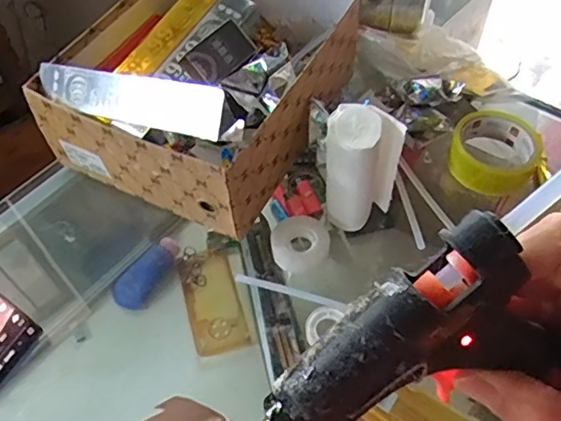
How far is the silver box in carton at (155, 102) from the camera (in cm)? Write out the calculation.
Edge pixels: (39, 74), (244, 117)
Actual size ≈ 19.0 cm
Size in the image = √((244 - 39)² + (117 - 74)²) = 209 px
Focal length ≈ 550 px
Depth = focal length × actual size / size in the image = 550 × 19.0 / 209 = 50.0 cm
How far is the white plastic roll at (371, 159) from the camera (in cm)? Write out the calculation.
Edge pixels: (371, 105), (347, 231)
Actual size ≈ 12.2 cm
Size in the image = √((371 - 347)² + (231 - 105)²) = 128 px
Depth = focal length × actual size / size in the image = 550 × 12.2 / 128 = 52.4 cm
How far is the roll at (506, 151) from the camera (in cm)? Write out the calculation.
Edge pixels: (448, 154), (544, 154)
Actual size ≈ 10.4 cm
Size in the image = 544 - 448 = 96 px
Depth = focal length × actual size / size in the image = 550 × 10.4 / 96 = 59.6 cm
